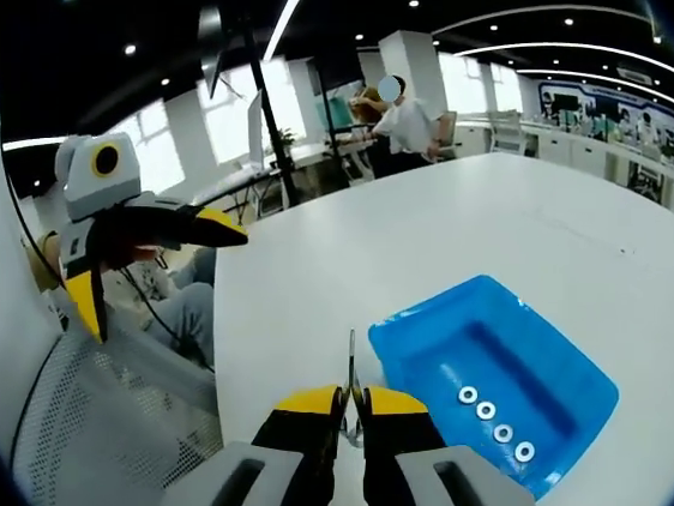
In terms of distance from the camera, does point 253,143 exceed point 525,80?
no
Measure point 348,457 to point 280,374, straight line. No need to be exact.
about 11 cm
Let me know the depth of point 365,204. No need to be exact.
about 58 cm
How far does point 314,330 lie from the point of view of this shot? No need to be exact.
about 27 cm
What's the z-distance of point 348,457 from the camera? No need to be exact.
about 14 cm
